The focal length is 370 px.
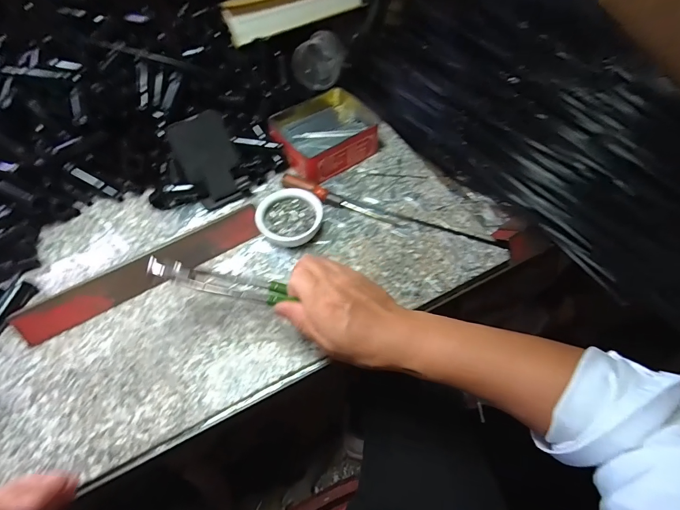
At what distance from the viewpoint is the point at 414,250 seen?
423mm

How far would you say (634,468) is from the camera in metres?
0.226

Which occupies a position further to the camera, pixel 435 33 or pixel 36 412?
pixel 435 33

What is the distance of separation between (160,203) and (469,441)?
0.477 metres

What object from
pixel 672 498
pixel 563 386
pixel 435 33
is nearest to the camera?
pixel 672 498

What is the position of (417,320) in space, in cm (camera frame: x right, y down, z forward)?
(6.4, 5.4, 30.0)

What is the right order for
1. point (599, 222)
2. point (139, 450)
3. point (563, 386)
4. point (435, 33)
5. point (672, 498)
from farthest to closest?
point (435, 33)
point (599, 222)
point (139, 450)
point (563, 386)
point (672, 498)

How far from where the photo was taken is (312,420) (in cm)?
95.4

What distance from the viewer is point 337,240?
1.416ft

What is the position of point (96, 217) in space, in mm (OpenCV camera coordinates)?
(-303, -46, 456)

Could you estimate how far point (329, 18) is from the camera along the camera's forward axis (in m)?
0.580

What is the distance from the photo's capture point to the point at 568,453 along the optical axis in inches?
10.55

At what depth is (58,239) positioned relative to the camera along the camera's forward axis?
17.24 inches

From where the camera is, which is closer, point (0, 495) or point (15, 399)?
point (0, 495)

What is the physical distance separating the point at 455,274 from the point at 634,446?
0.682 feet

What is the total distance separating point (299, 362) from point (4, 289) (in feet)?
1.056

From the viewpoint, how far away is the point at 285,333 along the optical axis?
0.369 meters

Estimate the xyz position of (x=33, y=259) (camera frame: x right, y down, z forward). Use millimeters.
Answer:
(-345, 6, 412)

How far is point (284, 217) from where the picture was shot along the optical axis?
437 mm

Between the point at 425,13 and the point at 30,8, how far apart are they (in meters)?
0.527

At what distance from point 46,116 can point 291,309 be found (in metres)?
0.393

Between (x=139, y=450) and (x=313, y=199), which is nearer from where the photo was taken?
(x=139, y=450)

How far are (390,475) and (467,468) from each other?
3.81 inches
